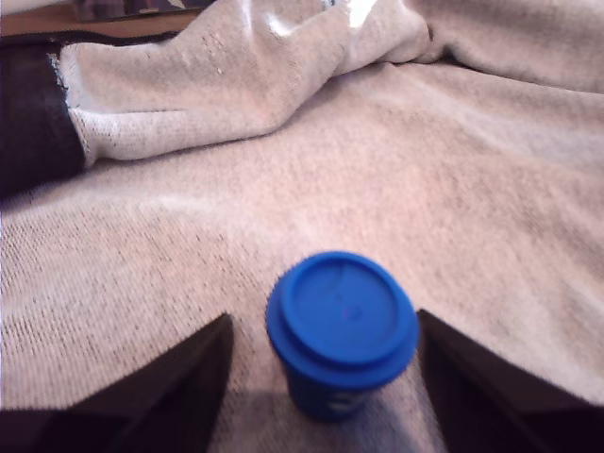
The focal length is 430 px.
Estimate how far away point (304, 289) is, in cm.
9.7
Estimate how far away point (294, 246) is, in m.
0.160
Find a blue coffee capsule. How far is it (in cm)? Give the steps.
Pixel: (340, 322)
Edge pixels: (286, 273), (383, 386)
Size in pixels = sqrt((383 - 286)^2 + (386 - 273)^2) = 149 px
Actual size ≈ 3.2 cm
Distance from the camera = focal length * actual size / size in pixels = 430 * 3.2 / 149 = 9.2 cm
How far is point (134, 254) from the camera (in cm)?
15.4
